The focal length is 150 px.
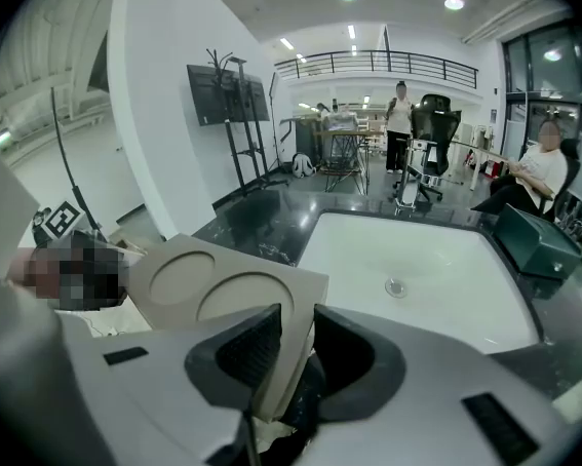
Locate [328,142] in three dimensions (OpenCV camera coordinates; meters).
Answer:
(0.633, -1.535, 2.324)

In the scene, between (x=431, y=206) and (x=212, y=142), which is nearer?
(x=431, y=206)

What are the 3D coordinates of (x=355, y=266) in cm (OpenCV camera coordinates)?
(10.9, 5.7, 24.6)

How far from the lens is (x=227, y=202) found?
2.131 metres

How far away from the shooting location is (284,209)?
1.343 feet

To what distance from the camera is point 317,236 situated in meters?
0.311

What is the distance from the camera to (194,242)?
199 millimetres

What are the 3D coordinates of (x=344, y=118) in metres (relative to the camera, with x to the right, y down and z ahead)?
(0.821, -1.787, 1.985)

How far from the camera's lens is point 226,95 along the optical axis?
1215mm

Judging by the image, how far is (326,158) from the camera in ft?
8.224

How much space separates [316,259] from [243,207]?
28.9cm

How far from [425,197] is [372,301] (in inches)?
76.78

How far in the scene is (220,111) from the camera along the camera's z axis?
1260mm

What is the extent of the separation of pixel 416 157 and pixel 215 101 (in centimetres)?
180.6

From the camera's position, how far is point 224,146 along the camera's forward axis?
1.878 m

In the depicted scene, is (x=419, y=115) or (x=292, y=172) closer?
(x=419, y=115)

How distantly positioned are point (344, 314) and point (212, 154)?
2.259m

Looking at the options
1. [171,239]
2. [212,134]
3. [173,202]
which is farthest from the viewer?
[212,134]

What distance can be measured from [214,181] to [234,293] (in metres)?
2.152

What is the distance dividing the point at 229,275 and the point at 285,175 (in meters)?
2.904

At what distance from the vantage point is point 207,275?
14.9 cm

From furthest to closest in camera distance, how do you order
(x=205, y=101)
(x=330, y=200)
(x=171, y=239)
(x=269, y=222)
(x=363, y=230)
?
(x=205, y=101) > (x=330, y=200) > (x=269, y=222) > (x=363, y=230) > (x=171, y=239)
